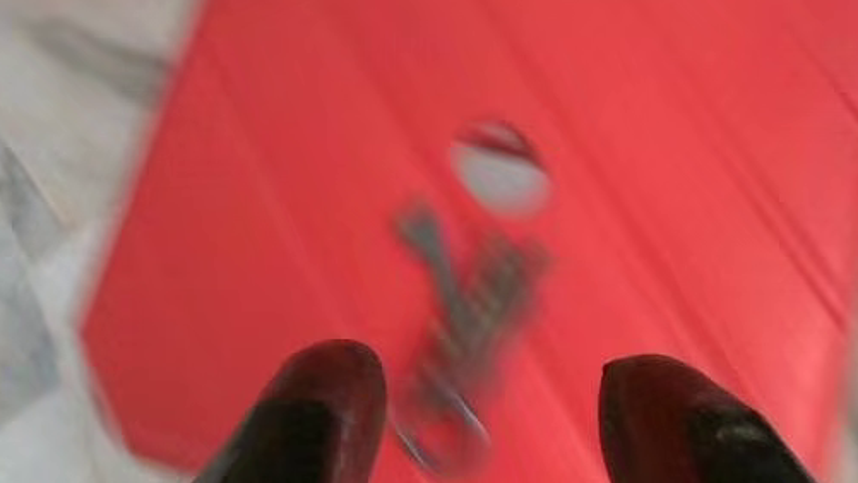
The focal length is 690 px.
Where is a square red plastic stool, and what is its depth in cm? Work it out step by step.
Location: (588, 151)
Edges: (146, 163), (856, 286)
Apparent size = sqrt((856 - 146)**2 + (286 - 163)**2) = 721 px
Physical size ~ 24.4 cm
Depth = focal length * physical size / apparent size = 690 * 24.4 / 721 = 23.4 cm
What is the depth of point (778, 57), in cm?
23.3
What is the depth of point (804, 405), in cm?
21.4
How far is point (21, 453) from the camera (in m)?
0.66
